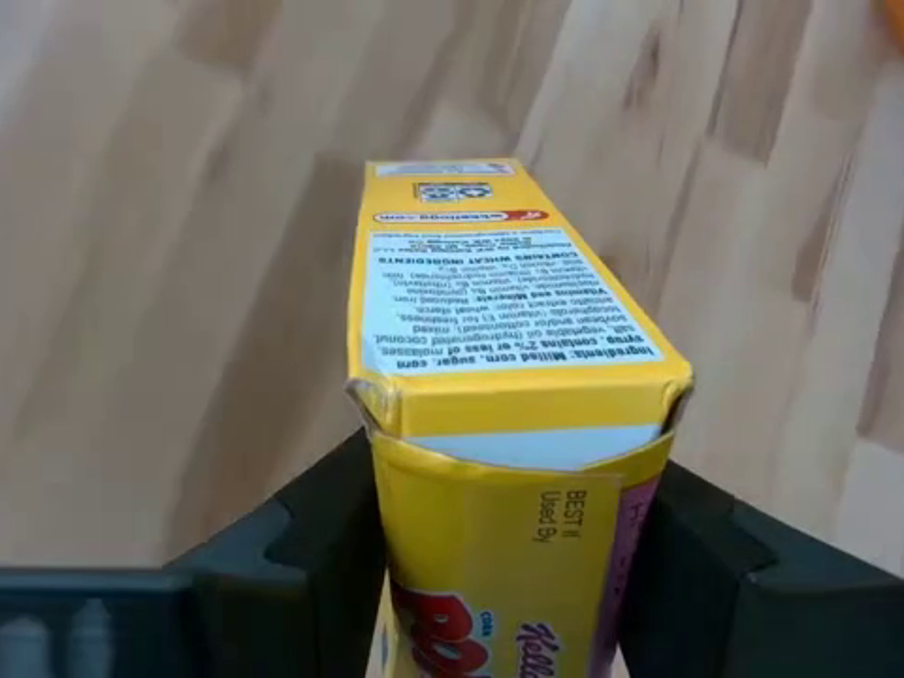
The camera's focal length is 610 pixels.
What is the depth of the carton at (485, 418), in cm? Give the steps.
Actual size ≈ 3.4 cm
Endpoints: (366, 418), (675, 418)
Size in the image = 675 − 366 = 309 px
Distance from the camera = focal length × actual size / size in the image = 610 × 3.4 / 309 = 6.7 cm
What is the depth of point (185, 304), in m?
0.269
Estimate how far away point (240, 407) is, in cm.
26.7
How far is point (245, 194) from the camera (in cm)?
27.9
